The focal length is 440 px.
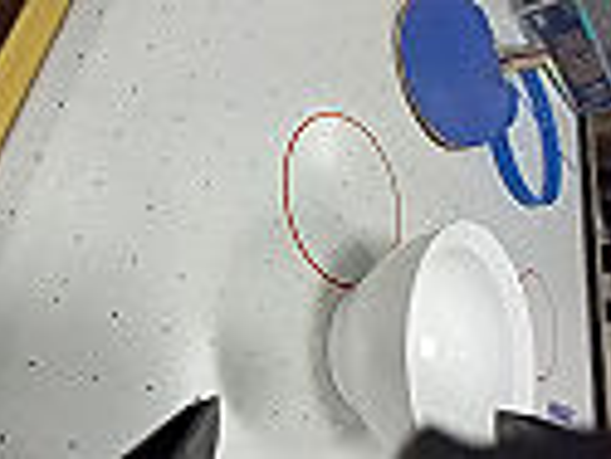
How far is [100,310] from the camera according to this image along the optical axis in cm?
18.5

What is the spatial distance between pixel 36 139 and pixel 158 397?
12.4 centimetres

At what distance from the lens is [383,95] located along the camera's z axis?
0.38m

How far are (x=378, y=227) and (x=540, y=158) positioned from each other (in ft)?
1.32

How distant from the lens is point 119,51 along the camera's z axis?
20.8cm

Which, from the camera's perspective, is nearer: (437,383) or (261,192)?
(261,192)

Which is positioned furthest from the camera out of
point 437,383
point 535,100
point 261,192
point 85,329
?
point 535,100

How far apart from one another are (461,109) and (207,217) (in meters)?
0.31

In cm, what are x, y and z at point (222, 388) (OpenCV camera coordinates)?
(-4.2, 8.1, 22.3)

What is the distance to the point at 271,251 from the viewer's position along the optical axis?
0.849 feet

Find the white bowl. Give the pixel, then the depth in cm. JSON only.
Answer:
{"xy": [442, 344], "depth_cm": 32.3}

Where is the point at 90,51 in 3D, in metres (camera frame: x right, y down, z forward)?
(-0.098, -0.082, 0.198)

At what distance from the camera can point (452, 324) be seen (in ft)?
1.05

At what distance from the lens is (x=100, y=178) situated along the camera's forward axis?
0.19 meters

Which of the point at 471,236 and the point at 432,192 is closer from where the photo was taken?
the point at 471,236

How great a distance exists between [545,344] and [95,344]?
1.770ft

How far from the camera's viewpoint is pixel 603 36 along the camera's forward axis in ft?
2.23

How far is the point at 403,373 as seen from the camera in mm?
209
